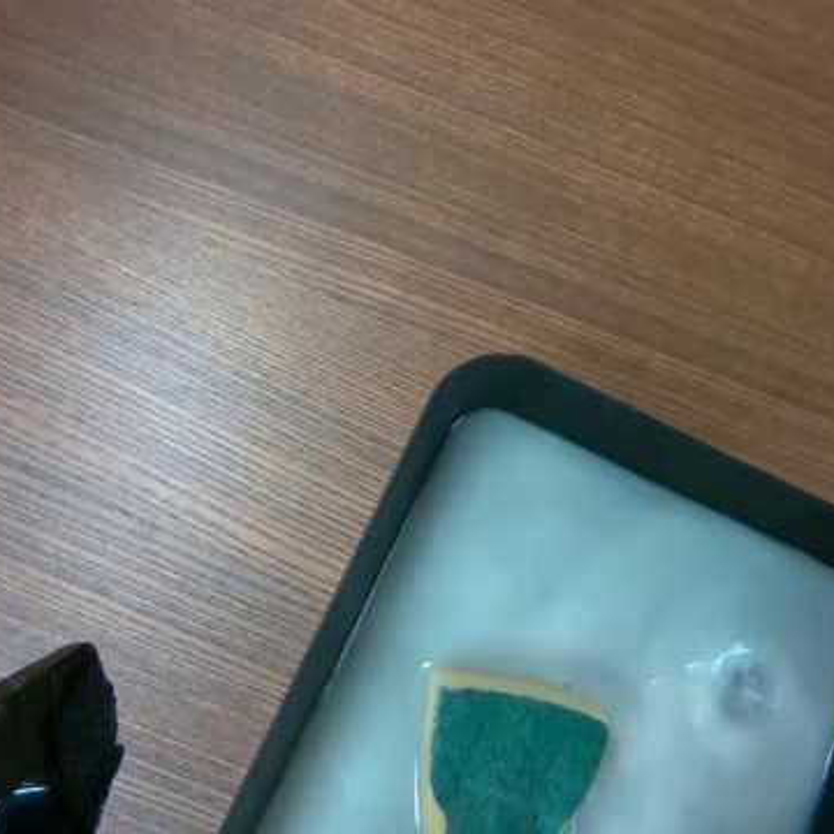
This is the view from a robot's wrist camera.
[request] What's the left-right separation from the fingertips to the sponge @ (517, 730)?
[reply] 9 millimeters to the right
[request] Question for the scene: gripper goes 47 millimeters ahead in its facing direction — is the sponge @ (517, 730) still beyond it?
Options: No | Yes
[reply] Yes
[request] on the wrist cam picture how far up or down is the sponge @ (517, 730) from where the fingers aim
Options: 110 millimeters up | 110 millimeters down
[reply] 110 millimeters down
